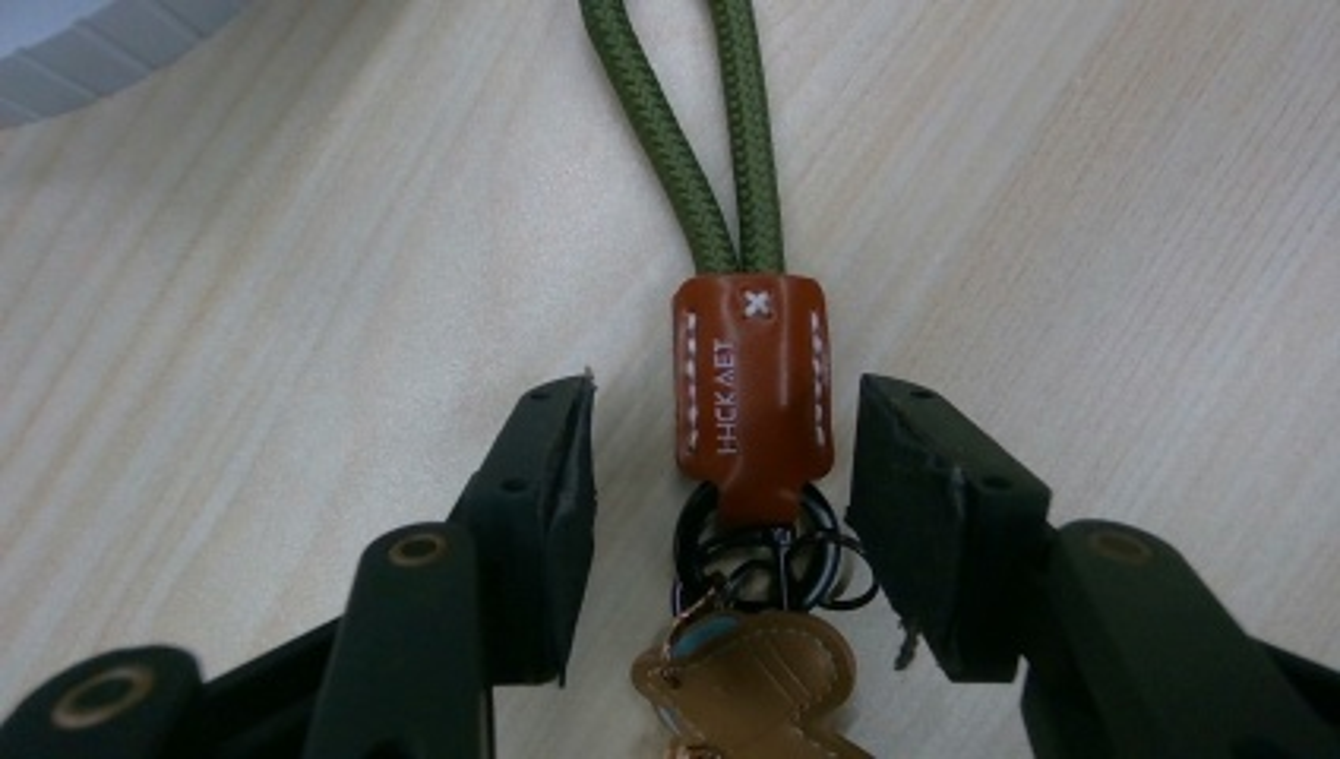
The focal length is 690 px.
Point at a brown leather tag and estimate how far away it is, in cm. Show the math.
Location: (753, 390)
Edges: (749, 272), (757, 522)
Size in pixels = √((757 − 749)² + (522 − 272)²) = 250 px
Actual size ≈ 3.9 cm
Distance = focal length × actual size / size in pixels = 690 × 3.9 / 250 = 10.8 cm
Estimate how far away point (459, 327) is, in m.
0.118
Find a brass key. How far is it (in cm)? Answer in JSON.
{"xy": [744, 672], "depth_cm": 10.4}
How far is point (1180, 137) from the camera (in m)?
0.116
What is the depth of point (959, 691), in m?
0.118
